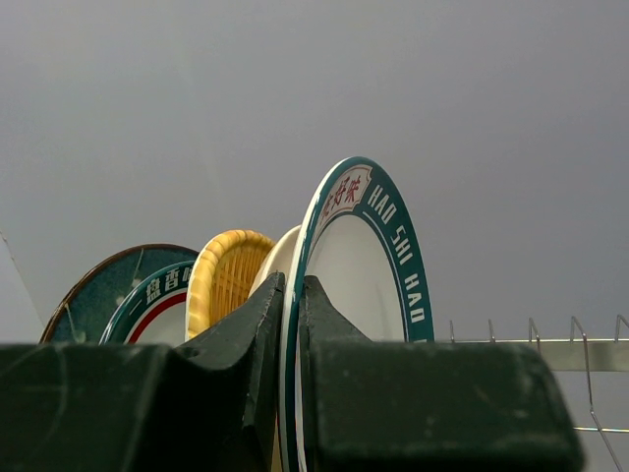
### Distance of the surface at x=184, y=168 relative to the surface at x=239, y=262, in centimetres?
Approximately 31.2 cm.

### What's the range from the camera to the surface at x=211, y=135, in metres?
Around 0.463 m.

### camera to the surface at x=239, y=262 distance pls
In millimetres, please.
That's 215 mm.

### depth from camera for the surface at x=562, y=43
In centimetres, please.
33.6 cm or so.

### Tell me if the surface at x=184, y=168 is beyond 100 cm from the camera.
No.

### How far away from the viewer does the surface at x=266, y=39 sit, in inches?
The camera is 16.1 in from the surface at x=266, y=39.

